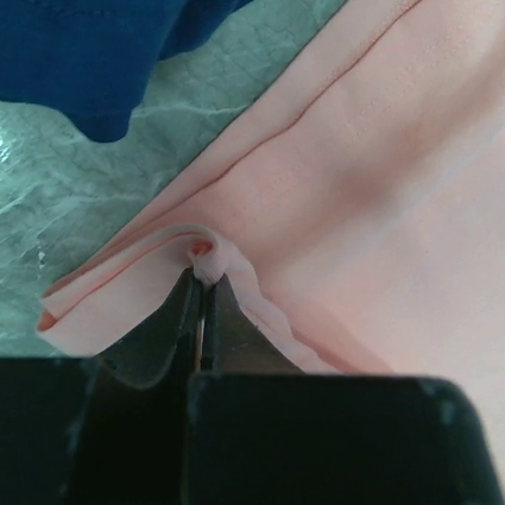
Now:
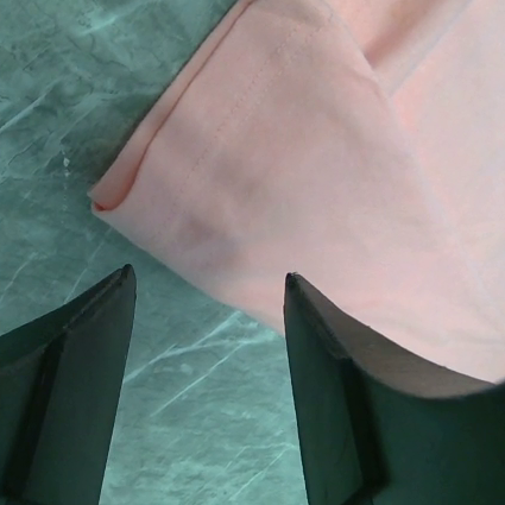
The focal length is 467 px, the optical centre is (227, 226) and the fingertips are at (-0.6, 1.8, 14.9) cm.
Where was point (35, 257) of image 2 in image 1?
[4, 336]
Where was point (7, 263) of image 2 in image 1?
out of view
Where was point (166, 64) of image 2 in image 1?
[148, 174]
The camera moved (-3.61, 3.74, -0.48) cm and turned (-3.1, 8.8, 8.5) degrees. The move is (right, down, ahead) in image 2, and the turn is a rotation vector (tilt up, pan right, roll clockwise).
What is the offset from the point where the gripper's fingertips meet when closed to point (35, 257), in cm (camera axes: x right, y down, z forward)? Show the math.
Same point in image 1: (4, 336)
Lens distortion: small
Without the rotation = (4, 336) rotated by (3.1, -8.8, -8.5) degrees = (-69, 358)
Shift in x = -69 - 35 = -104 px
Pixels from centre = -69 - 227 = -296 px
Depth = (focal length × move right - pixels from centre × move ahead) / shift = (467 × (-3.61) - (-296) × (-0.48)) / (-104) = (-1685.87 - 142.08) / (-104) = -1827.95 / (-104) = 17.6 cm
Right of the camera = (x - centre x) × depth / focal length = (35 - 227) × 17.6 / 467 = -7.2 cm
Down from the camera = (y - centre y) × depth / focal length = (257 - 226) × 17.6 / 467 = 1.2 cm
From the fingertips = (right, down, depth) - fingertips = (-7.2, 1.2, 17.6) - (-0.6, 1.8, 14.9) = (-6.6, -0.6, 2.7) cm
Between the fingers? no
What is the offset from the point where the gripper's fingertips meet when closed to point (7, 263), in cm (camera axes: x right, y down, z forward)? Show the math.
Same point in image 1: out of view, so can't triangulate
Depth by eye ≈ 17.3 cm
Right of the camera = (x - centre x) × depth / focal length = (7 - 227) × 17.3 / 467 = -8.1 cm
Down from the camera = (y - centre y) × depth / focal length = (263 - 226) × 17.3 / 467 = 1.4 cm
From the fingertips = (right, down, depth) - fingertips = (-8.1, 1.4, 17.3) - (-0.6, 1.8, 14.9) = (-7.5, -0.4, 2.4) cm
Between the fingers? no
